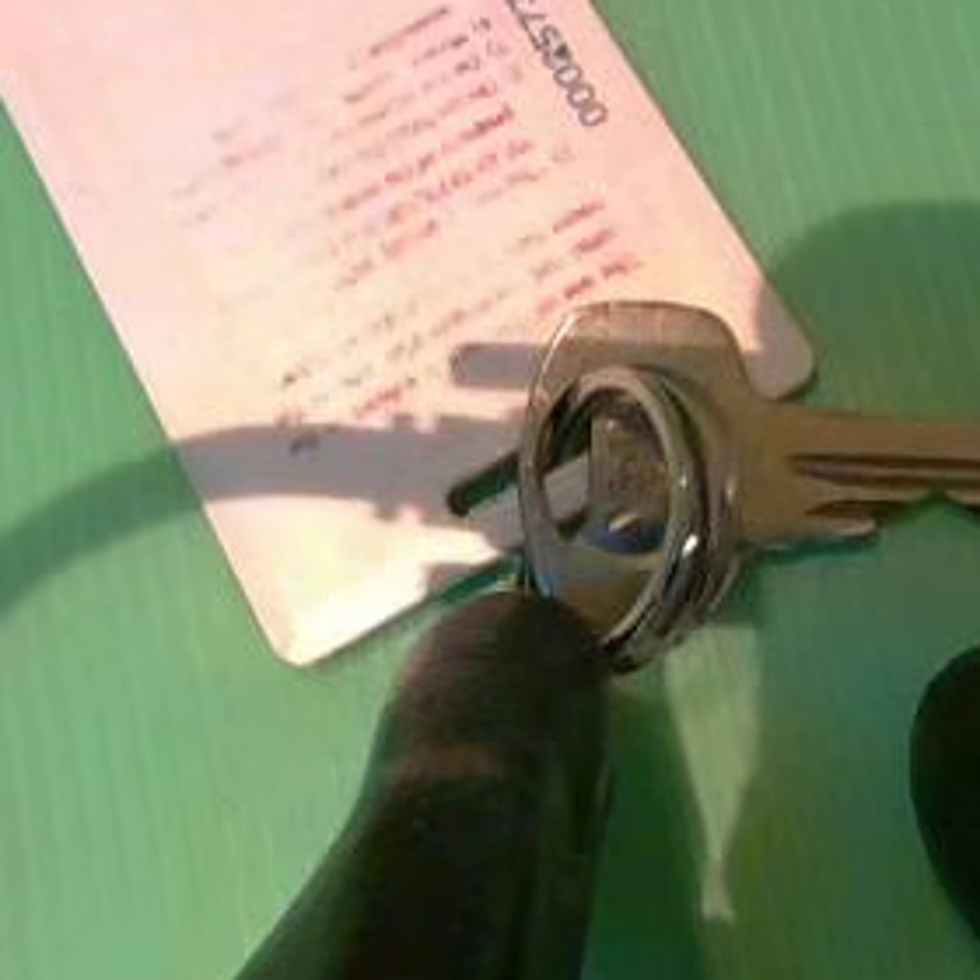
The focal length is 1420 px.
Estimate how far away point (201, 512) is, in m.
0.12
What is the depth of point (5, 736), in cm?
12.2
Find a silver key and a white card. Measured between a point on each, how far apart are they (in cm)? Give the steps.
Silver key: pixel (708, 470), depth ≈ 10.8 cm
White card: pixel (341, 138), depth ≈ 12.6 cm
Offset across the image ≈ 4.5 cm
Depth offset = 12.6 − 10.8 = 1.8 cm
Distance = √(offset across the image² + depth offset²) = √(4.5² + 1.8²) = 4.8 cm
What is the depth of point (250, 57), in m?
0.13
